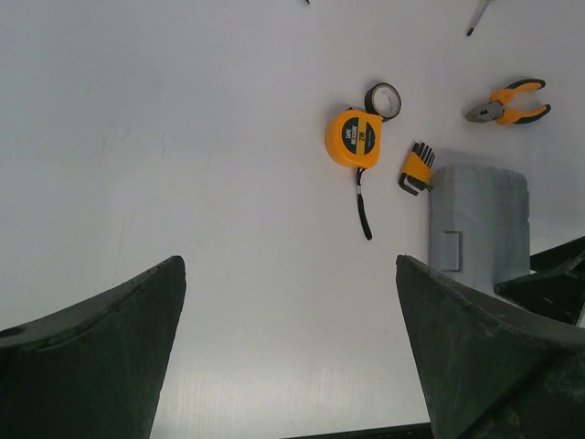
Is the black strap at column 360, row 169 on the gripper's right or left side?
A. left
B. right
B. right

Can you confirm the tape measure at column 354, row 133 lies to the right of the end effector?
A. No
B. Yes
B. Yes

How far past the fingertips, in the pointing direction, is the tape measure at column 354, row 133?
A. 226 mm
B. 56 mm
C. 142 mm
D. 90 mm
A. 226 mm

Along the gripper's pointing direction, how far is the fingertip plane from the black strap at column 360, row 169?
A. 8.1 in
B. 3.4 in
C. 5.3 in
A. 8.1 in

